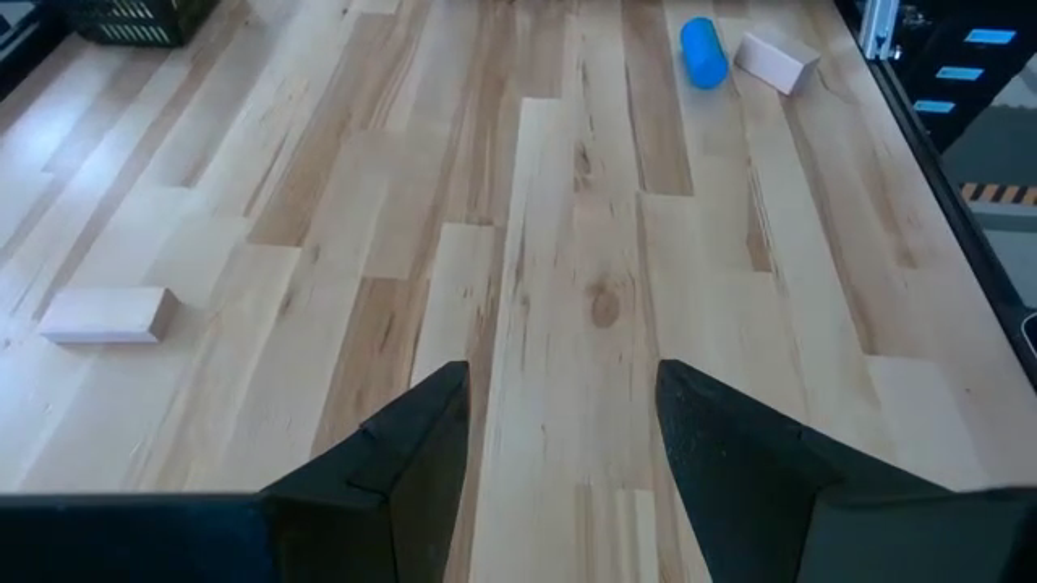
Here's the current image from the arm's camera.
> How long is the tan block @ (94, 314) from one end to the other?
about 2.8 inches
